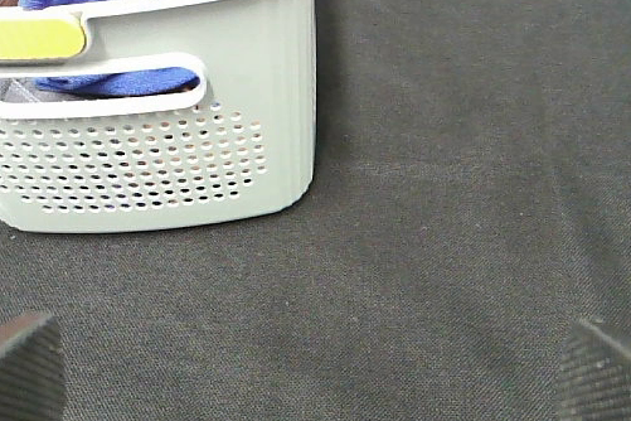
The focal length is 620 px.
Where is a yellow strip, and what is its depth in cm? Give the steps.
Position in the image: (0, 37)
Edges: (1, 18), (1, 61)
Size in the image = 61 - 18 = 43 px
Physical size ≈ 2.1 cm
Depth = focal length × physical size / size in the image = 620 × 2.1 / 43 = 30.3 cm
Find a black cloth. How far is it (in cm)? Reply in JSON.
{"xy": [484, 177], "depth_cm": 47.1}
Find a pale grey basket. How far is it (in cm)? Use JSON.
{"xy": [144, 163], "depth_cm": 38.7}
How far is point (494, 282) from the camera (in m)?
0.411
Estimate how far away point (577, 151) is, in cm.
48.6
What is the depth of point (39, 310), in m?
0.410
